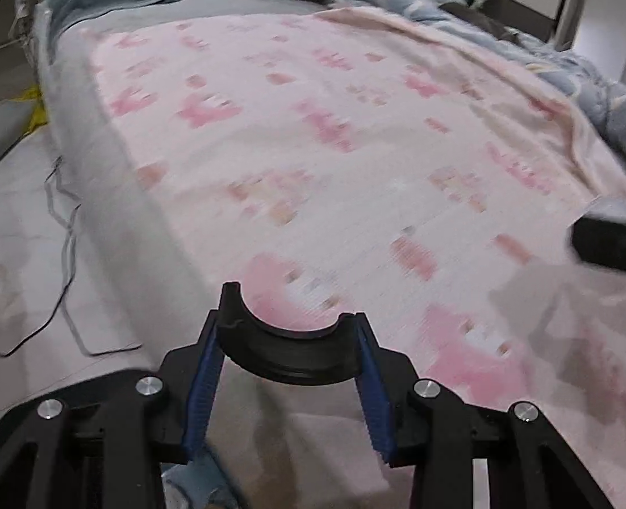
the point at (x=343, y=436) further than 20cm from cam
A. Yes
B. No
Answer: B
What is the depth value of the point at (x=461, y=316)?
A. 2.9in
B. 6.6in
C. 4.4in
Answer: B
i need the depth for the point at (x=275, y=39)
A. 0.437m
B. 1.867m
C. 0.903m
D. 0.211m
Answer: A
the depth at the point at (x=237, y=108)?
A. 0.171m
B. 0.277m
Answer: B
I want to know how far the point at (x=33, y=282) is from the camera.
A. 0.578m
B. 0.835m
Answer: A
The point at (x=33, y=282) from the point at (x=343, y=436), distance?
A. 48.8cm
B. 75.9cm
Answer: B
